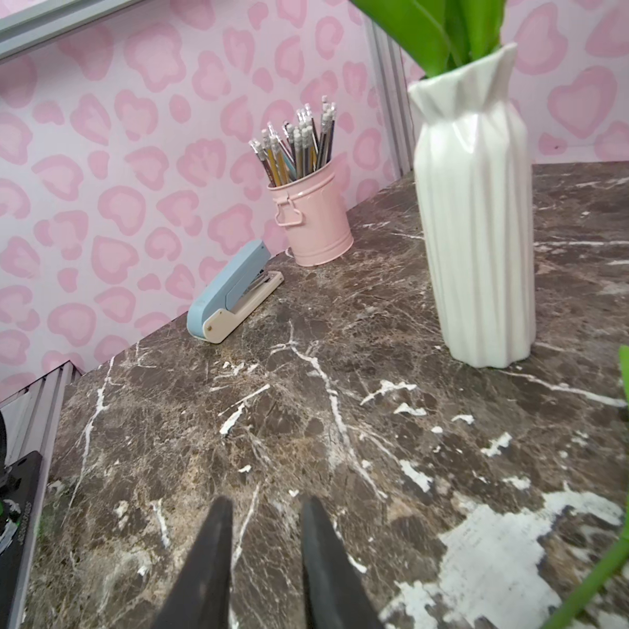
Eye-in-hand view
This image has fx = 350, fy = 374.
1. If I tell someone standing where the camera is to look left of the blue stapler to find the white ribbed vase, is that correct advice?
no
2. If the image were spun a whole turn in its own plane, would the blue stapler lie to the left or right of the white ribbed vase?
left
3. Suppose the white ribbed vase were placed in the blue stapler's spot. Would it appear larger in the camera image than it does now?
no
